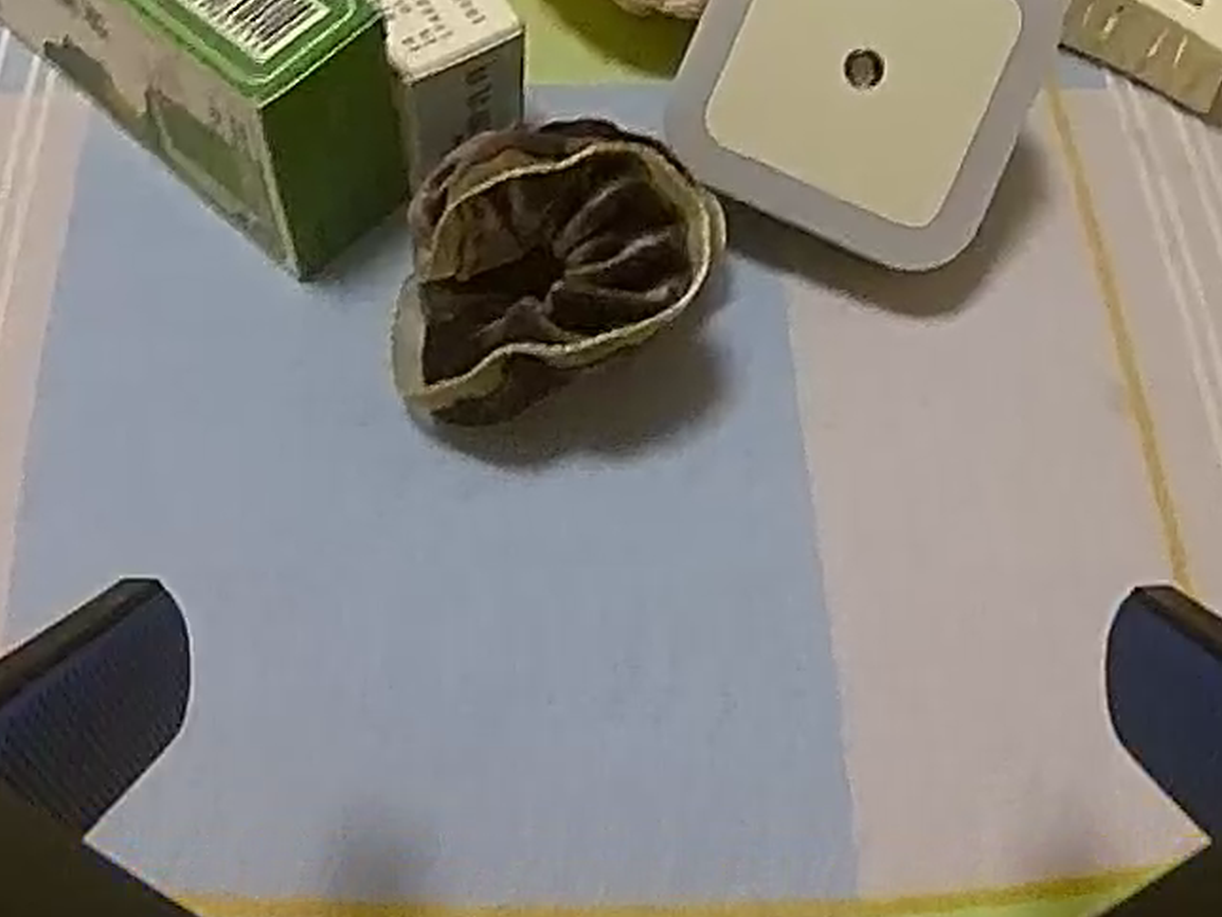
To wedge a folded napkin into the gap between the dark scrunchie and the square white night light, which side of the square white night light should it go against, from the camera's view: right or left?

Left

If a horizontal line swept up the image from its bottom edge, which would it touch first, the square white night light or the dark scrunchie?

The dark scrunchie

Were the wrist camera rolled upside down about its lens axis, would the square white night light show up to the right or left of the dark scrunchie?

Left

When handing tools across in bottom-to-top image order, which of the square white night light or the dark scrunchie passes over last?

The square white night light

